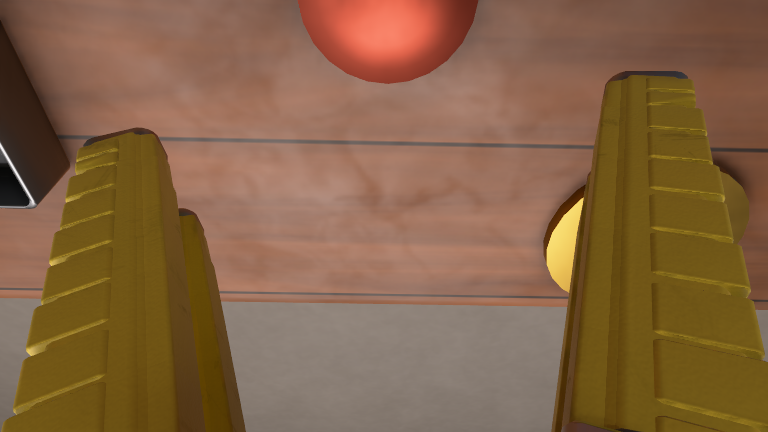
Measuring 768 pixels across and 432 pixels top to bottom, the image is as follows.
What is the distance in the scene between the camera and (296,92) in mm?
229

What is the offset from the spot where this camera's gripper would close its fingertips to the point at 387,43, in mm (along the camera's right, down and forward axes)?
(2, -54, 47)

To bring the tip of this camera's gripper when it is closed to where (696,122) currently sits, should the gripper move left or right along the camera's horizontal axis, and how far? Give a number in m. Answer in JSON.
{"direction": "right", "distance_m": 0.068}

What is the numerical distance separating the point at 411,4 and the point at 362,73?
37mm

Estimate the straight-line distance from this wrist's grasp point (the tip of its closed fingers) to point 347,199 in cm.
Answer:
12.7

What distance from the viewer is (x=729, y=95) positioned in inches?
9.01

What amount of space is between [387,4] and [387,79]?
0.112 feet

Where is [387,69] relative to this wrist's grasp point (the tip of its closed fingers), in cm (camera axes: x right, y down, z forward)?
(0.2, -4.6, 5.8)

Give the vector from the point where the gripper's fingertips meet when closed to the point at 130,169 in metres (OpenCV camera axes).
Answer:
(-0.062, 0.005, -0.029)

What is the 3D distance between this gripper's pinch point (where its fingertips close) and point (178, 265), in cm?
6.8

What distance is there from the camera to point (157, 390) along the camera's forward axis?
2.77 inches

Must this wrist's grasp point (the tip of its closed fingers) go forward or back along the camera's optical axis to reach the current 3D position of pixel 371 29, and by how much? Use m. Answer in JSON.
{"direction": "forward", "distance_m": 0.043}

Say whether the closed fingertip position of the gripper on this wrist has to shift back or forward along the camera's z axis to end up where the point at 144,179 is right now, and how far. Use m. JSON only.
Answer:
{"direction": "back", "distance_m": 0.031}

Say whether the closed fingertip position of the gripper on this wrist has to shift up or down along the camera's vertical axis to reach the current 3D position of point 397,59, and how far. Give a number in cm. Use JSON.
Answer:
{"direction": "up", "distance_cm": 4.9}

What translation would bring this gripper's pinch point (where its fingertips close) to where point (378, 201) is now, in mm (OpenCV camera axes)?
(-3, 8, 126)

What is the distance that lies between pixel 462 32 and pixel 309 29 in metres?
0.06

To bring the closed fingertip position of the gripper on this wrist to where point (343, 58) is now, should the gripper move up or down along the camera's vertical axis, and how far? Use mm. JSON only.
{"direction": "up", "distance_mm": 51}

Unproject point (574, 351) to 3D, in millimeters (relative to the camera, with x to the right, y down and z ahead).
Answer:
(28, 20, 71)

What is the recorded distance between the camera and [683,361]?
6.2cm

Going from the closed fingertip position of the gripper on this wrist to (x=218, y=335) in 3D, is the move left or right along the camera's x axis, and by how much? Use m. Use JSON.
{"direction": "left", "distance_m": 0.040}
